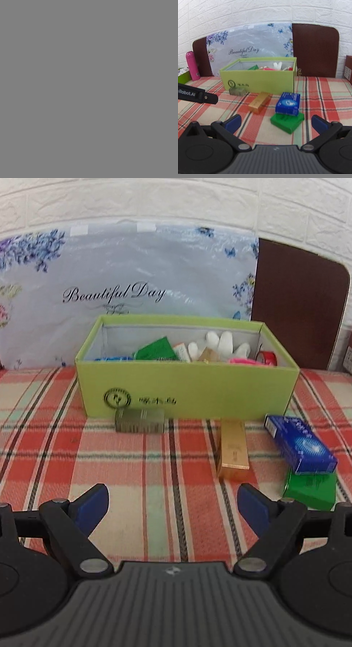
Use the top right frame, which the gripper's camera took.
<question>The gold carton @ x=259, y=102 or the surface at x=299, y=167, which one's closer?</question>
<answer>the surface at x=299, y=167</answer>
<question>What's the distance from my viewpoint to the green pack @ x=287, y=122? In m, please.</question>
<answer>Approximately 0.230 metres.</answer>
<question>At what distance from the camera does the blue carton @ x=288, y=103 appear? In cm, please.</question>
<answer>I'd say 26.0 centimetres.</answer>
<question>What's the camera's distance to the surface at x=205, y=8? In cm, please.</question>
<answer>46.8 centimetres.</answer>
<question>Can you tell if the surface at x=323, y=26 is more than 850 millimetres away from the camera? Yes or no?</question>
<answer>no</answer>
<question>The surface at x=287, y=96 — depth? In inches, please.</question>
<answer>That's 12.1 inches.</answer>
